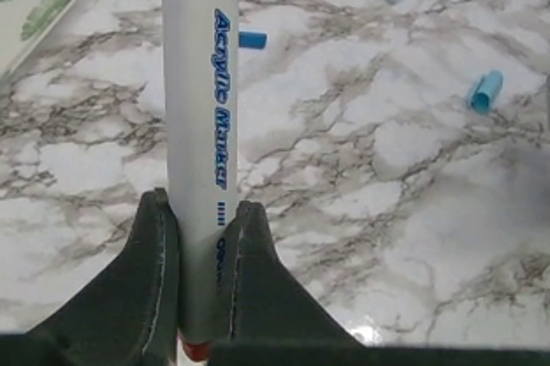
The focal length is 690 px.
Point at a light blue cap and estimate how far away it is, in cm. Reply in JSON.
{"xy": [487, 90], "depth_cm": 61.7}
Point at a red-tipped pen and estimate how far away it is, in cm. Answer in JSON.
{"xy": [201, 51], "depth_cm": 11.0}
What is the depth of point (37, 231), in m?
0.444
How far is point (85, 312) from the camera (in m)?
0.086
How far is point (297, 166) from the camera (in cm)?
53.4
